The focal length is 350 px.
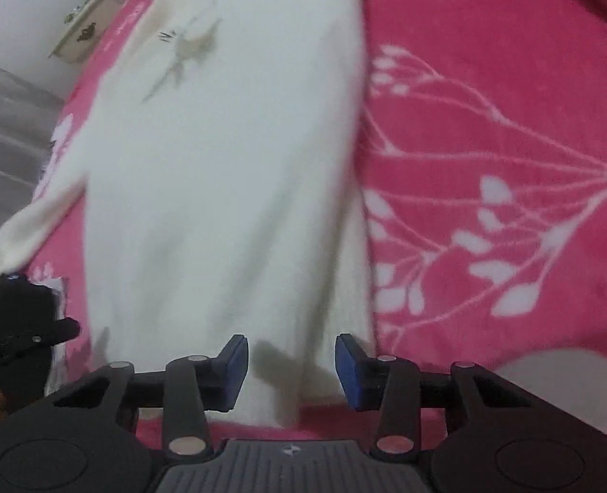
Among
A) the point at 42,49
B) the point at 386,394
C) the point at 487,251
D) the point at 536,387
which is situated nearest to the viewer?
the point at 386,394

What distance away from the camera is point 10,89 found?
104.3cm

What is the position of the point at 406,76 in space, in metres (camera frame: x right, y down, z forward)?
(0.055, -0.089, 0.167)

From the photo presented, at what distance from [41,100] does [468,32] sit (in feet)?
5.668

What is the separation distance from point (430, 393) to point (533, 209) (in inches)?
3.34

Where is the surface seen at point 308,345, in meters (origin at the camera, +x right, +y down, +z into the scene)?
(0.002, 0.041, 0.143)

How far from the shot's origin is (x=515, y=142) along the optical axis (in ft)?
0.418

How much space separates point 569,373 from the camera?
9.7 centimetres

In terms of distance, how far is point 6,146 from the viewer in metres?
1.029

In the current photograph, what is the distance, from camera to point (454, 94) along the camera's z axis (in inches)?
5.89

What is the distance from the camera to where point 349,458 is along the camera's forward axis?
0.053 metres

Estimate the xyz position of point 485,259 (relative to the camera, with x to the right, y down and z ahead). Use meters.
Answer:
(0.071, 0.005, 0.125)

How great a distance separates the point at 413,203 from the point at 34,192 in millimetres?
1594

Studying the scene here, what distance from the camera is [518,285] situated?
0.382ft

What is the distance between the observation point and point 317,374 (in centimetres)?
13.8

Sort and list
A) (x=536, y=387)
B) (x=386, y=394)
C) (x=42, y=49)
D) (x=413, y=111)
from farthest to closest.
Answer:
(x=42, y=49), (x=413, y=111), (x=536, y=387), (x=386, y=394)

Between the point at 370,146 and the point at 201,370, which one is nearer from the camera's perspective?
the point at 201,370

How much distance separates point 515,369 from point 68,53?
1.807m

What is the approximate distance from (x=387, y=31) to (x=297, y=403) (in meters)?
0.207

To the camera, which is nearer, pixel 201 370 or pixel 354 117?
pixel 201 370

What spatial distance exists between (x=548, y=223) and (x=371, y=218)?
0.256 feet

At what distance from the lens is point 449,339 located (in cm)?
12.7

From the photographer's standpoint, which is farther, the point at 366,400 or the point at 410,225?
the point at 410,225
